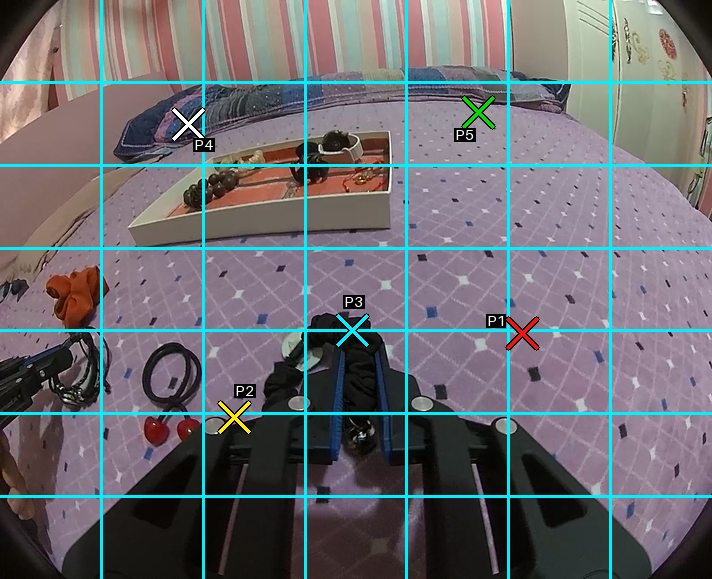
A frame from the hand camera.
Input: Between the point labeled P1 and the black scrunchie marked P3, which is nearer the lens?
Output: the black scrunchie marked P3
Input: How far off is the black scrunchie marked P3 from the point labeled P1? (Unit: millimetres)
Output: 104 millimetres
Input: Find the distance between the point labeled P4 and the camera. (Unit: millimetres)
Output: 930 millimetres
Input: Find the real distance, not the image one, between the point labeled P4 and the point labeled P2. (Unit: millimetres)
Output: 1333 millimetres
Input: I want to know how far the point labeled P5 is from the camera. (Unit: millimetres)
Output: 670 millimetres
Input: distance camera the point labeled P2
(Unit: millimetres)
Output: 124 millimetres
